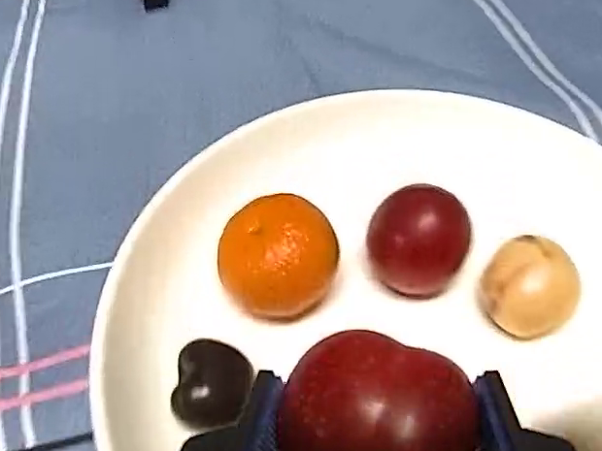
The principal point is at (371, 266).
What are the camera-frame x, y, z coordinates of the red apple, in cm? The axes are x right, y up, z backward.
0.0, -3.4, -9.8
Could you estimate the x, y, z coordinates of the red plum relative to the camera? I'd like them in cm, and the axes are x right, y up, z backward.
1.6, -0.2, -21.5
